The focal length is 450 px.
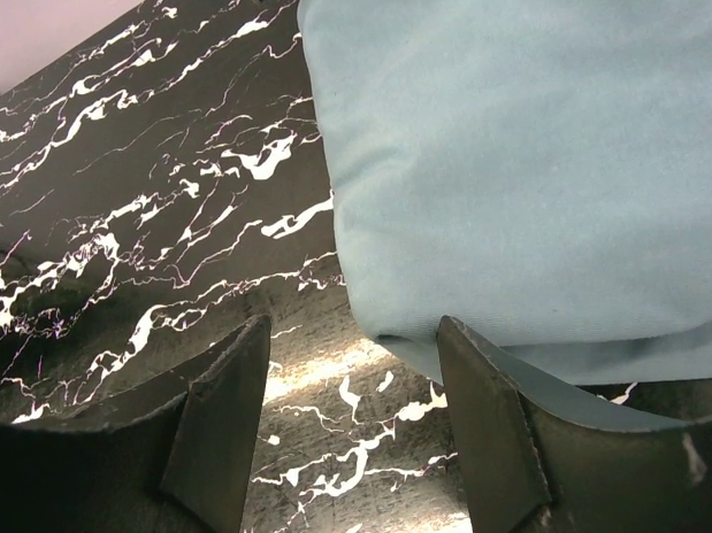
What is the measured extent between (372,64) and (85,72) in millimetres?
324

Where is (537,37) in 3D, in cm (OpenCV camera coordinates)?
(8.0, -10.0, 19.5)

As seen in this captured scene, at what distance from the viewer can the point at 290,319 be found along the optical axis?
0.255 meters

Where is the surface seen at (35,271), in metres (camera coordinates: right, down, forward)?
(-0.255, 0.004, 0.355)

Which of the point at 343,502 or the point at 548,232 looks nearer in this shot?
the point at 548,232

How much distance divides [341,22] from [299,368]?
0.193 metres

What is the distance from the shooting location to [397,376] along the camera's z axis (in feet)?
0.729

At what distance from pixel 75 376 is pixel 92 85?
0.868 ft

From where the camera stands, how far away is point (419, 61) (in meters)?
0.220

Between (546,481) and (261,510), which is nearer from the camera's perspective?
(546,481)

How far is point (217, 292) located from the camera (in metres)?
0.280

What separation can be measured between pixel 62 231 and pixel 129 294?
10.4 cm

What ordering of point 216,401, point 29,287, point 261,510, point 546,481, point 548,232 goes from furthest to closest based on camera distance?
point 29,287 > point 261,510 > point 548,232 > point 216,401 > point 546,481

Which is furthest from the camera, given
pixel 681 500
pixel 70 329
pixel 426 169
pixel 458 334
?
pixel 70 329

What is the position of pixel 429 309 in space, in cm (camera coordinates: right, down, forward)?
(2.6, 1.5, 15.9)

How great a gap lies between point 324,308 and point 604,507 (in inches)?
7.83

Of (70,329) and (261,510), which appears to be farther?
(70,329)

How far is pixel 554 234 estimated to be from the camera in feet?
0.550

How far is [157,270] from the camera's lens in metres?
0.305

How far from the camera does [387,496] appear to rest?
20.7 cm

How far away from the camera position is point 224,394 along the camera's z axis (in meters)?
0.099

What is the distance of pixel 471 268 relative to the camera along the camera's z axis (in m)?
0.173

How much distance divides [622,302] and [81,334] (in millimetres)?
329
